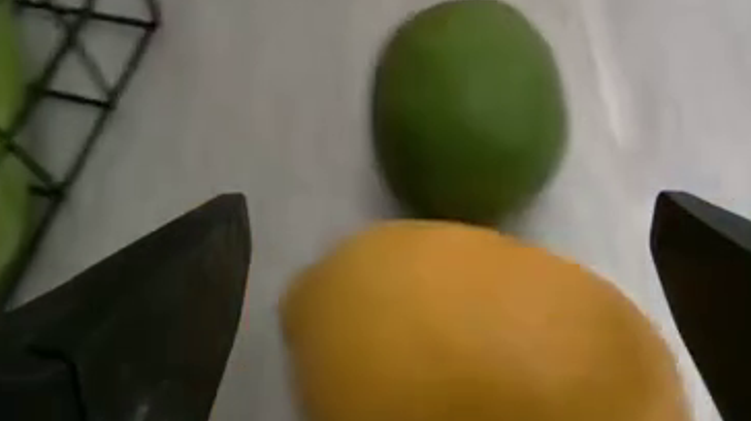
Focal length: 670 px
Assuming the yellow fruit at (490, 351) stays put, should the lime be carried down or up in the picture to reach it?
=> down
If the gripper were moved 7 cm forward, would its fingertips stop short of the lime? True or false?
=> false
